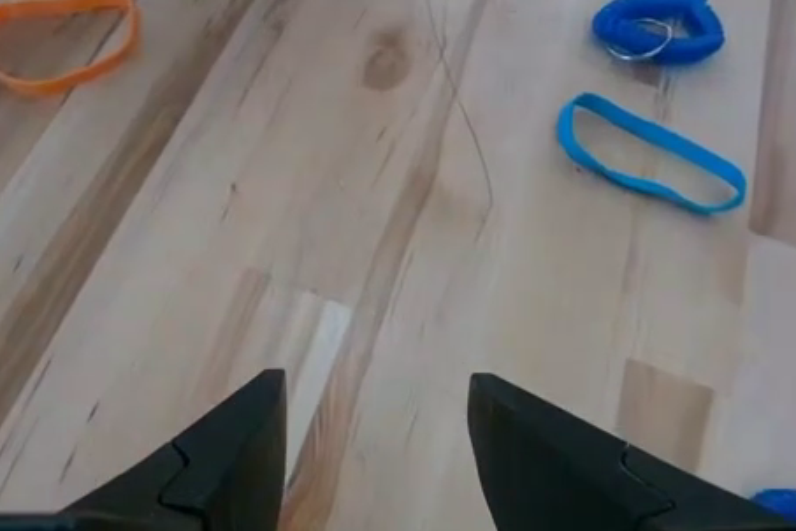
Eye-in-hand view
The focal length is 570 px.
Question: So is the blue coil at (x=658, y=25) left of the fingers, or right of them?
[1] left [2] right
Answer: 2

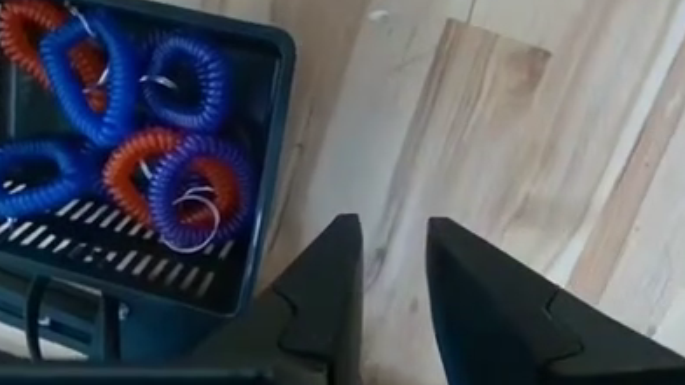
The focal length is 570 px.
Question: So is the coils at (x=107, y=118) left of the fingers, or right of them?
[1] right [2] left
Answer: 2

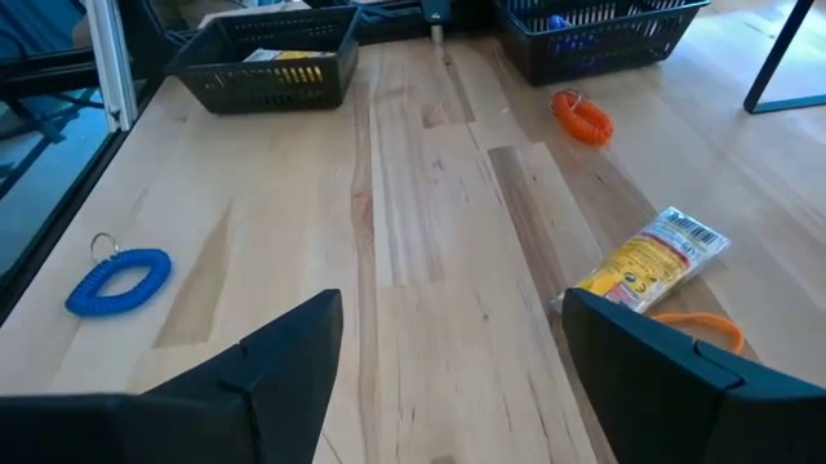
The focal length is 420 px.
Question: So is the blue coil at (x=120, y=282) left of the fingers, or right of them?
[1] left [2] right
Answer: 1

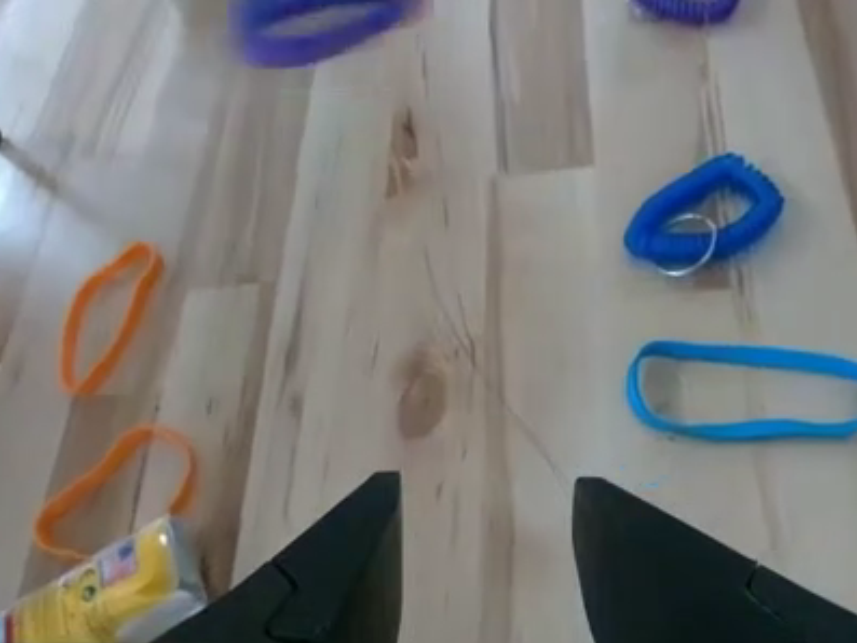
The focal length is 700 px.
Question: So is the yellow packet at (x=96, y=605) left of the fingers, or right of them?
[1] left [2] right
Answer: 1

